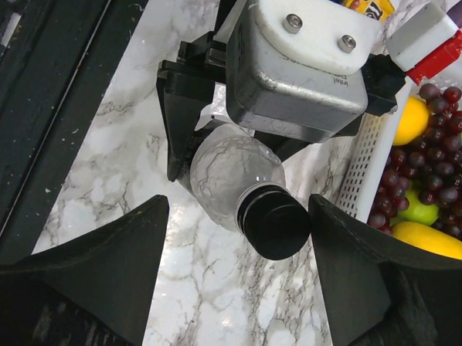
Q1. Direction in the image for moving the yellow packet to the basket at <363, 188>? Answer up or down.
A1. down

Q2. From the camera's point of view, does the black cap at <273, 222> need to move closer or farther to get to the basket at <363, 188>?
A2. farther

Q3. As the image shows it, is the black cap at <273, 222> left or right of the basket at <363, 188>?
A3. left

Q4. quick depth q: does the yellow packet need to go farther from the cam or closer to the cam to get to the black cap at <273, 222>?
A4. closer

Q5. Judging by depth from the camera, is the yellow packet farther or closer than the bottle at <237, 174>?
A5. farther

Q6. If the yellow packet were picked up and set down at the bottle, which way would it have moved across the image: left or right?
A6. left

